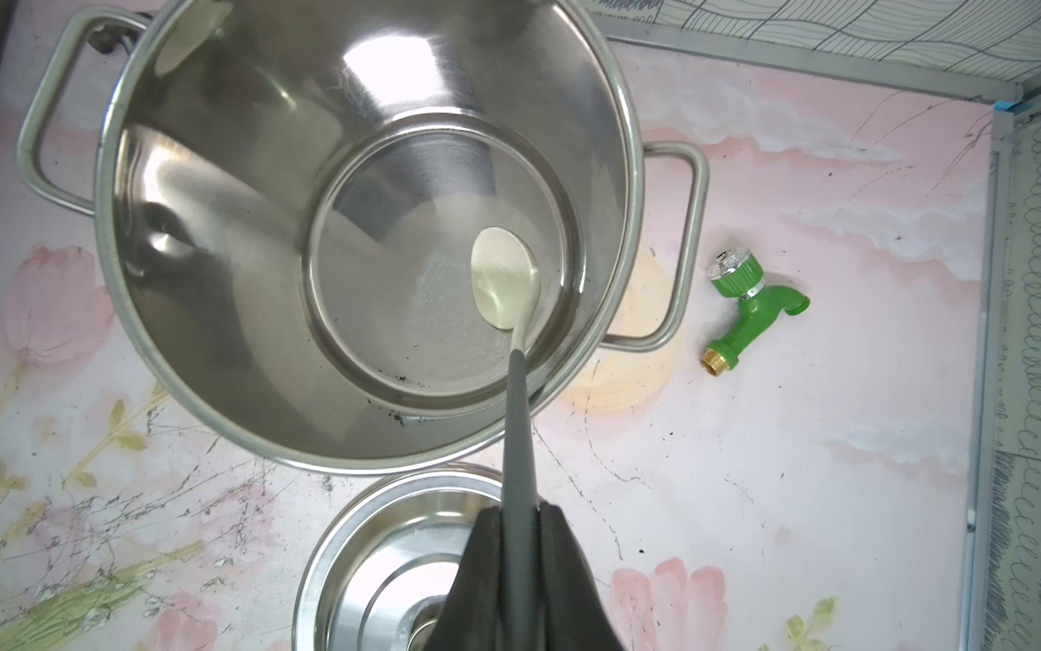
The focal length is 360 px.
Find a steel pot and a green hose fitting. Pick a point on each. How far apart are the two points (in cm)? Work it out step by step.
Steel pot: pixel (323, 139), depth ≈ 30.6 cm
Green hose fitting: pixel (735, 272), depth ≈ 30.6 cm
Difference across the image ≈ 36.2 cm
Depth difference = 30.6 - 30.6 = 0.0 cm
Total distance = √(difference across the image² + depth difference²) = √(36.2² + 0.0²) = 36.2 cm
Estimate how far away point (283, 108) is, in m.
0.258
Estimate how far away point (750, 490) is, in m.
0.328
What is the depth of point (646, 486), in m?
0.328
